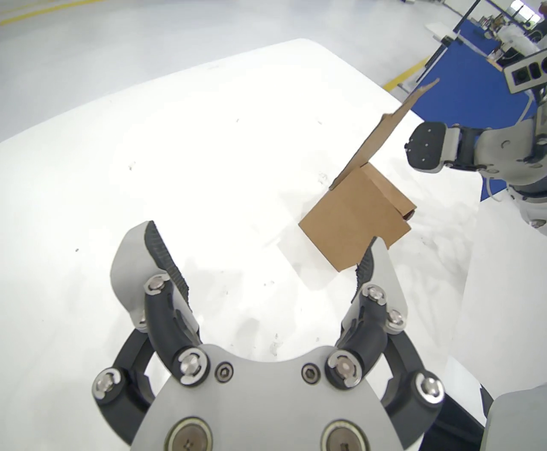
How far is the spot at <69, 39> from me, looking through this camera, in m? 1.250 m
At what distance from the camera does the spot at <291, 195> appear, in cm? 29.3 cm
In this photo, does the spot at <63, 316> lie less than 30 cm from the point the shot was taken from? yes
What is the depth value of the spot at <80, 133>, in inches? 9.7 in
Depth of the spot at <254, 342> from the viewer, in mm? 202 mm
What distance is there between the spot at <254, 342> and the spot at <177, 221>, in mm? 154 mm
